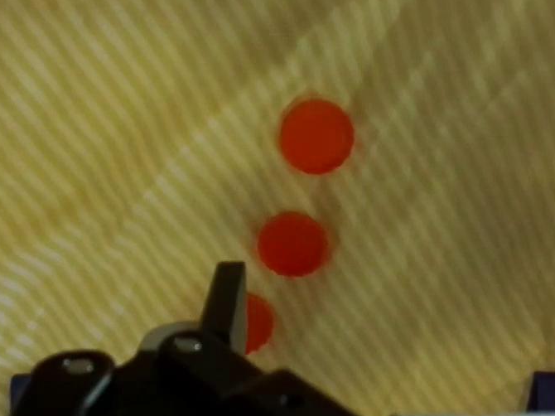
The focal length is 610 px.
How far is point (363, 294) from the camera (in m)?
0.279
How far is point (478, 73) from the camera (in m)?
0.244
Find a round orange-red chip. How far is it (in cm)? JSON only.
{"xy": [316, 138], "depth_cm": 25.5}
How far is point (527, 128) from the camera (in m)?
0.245
